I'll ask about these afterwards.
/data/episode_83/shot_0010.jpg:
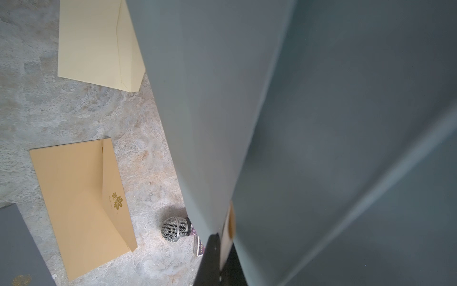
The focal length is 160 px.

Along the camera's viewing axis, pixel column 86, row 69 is 0.287 meters out.
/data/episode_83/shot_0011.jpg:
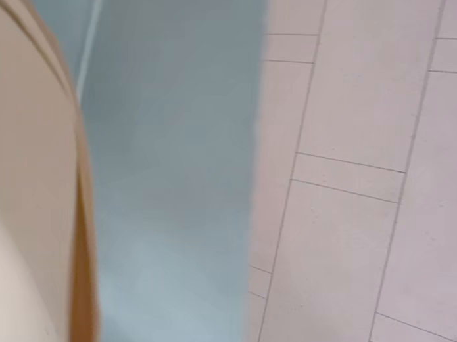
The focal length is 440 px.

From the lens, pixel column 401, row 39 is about 0.645 meters away.
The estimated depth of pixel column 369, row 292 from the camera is 0.670 meters.
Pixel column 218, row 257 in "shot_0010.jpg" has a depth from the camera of 0.074 meters.
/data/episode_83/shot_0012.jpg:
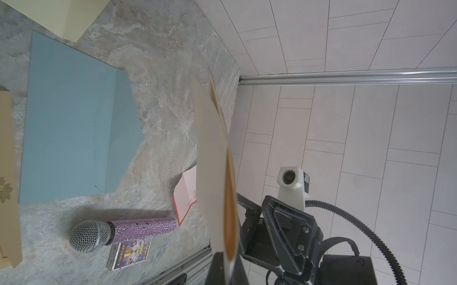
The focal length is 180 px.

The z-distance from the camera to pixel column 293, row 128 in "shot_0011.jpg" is 0.697 meters.
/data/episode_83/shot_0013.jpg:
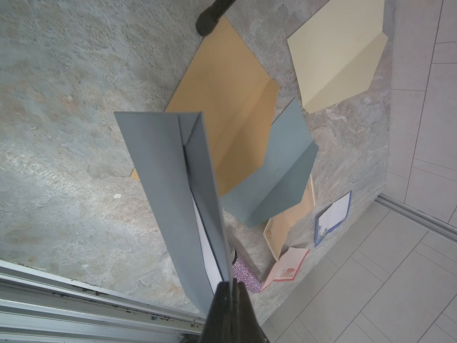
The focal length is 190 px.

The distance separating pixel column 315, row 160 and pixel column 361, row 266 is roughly 0.530 meters.
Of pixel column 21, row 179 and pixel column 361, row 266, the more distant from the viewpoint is pixel column 361, row 266.
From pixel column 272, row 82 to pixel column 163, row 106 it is 0.166 meters.
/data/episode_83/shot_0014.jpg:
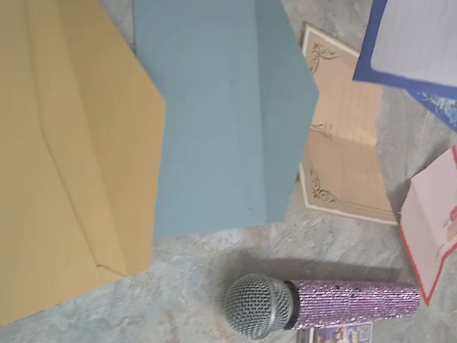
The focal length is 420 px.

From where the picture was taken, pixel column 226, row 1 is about 0.381 meters away.
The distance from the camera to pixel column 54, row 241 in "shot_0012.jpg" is 0.279 meters.
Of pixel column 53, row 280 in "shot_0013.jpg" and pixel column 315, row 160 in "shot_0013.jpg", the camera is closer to pixel column 53, row 280 in "shot_0013.jpg".
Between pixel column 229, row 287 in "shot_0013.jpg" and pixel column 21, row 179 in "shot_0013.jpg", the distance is 0.247 meters.
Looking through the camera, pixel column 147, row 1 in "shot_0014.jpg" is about 0.352 meters away.
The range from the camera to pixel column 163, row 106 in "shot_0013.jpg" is 0.239 meters.
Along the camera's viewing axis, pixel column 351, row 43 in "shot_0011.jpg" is 0.665 meters out.
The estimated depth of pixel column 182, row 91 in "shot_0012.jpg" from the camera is 0.495 meters.
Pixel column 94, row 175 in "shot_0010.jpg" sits 0.294 meters from the camera.
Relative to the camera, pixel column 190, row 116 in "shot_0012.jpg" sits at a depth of 0.533 meters.
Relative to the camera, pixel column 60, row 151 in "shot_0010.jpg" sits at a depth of 0.268 meters.
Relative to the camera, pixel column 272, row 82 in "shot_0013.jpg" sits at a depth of 0.298 meters.
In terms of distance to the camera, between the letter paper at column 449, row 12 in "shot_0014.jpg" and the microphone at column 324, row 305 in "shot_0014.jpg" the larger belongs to the microphone.
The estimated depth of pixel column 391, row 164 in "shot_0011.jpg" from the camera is 0.654 meters.
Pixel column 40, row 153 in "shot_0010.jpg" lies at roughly 0.254 meters from the camera.
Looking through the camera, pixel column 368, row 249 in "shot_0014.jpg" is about 0.460 meters away.
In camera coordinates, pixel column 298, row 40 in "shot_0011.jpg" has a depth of 0.690 meters.
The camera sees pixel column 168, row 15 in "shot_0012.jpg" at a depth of 0.430 meters.
